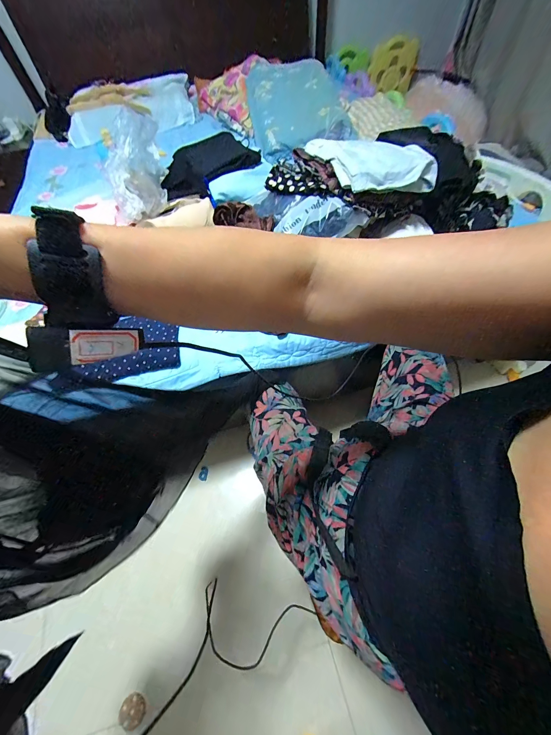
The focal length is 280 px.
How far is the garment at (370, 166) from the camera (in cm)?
68.1
